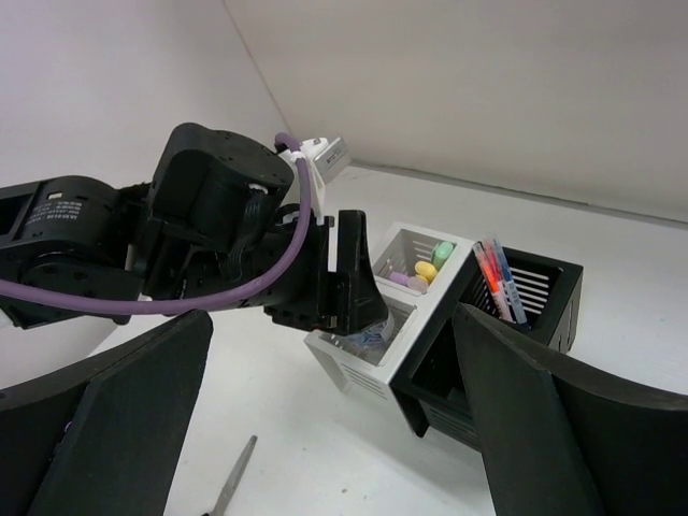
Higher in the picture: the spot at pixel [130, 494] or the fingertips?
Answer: the fingertips
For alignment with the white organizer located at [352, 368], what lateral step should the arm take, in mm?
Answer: right 12 mm
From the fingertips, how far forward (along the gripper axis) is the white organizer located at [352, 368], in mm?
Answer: roughly 104 mm
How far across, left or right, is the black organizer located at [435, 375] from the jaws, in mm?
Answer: right 96 mm
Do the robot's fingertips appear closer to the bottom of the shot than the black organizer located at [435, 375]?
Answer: no
